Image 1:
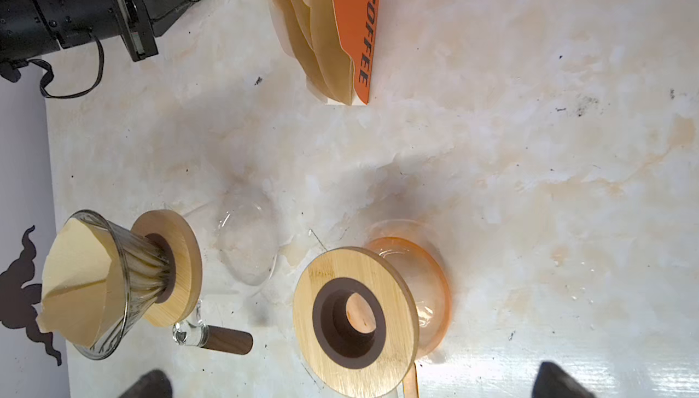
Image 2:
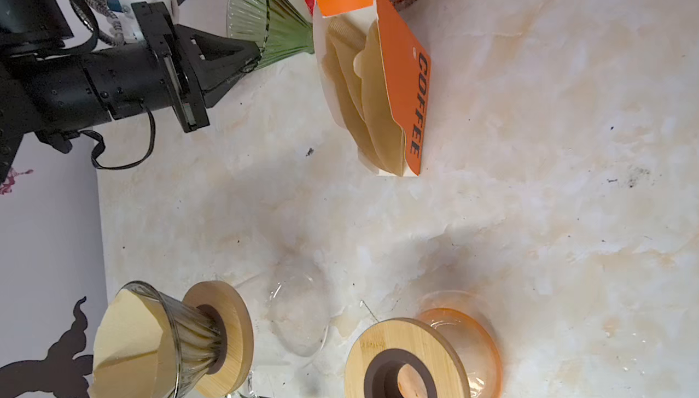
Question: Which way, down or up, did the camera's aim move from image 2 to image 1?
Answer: Down

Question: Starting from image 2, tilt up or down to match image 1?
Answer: Down

